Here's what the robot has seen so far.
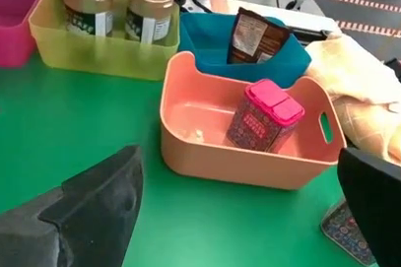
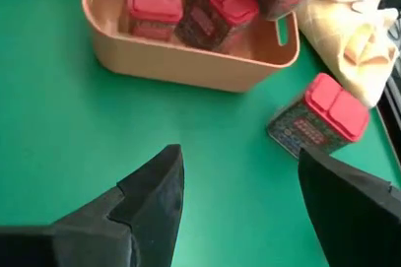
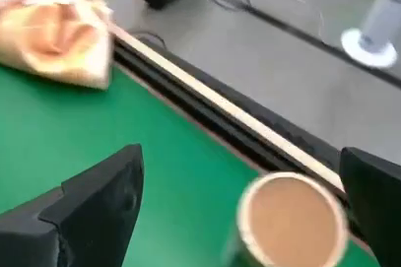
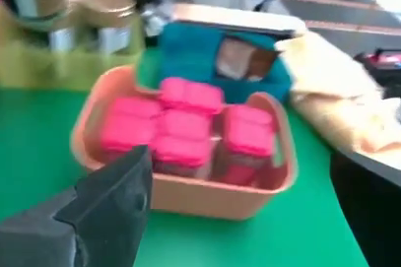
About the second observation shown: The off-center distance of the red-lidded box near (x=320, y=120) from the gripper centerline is 8.7 cm to the right.
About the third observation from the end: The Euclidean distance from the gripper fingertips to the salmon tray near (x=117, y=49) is 20.1 cm.
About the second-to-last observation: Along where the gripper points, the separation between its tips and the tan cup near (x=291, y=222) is 4.8 cm.
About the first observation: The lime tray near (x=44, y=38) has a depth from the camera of 39.1 cm.
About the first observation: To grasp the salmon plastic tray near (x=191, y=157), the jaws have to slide left.
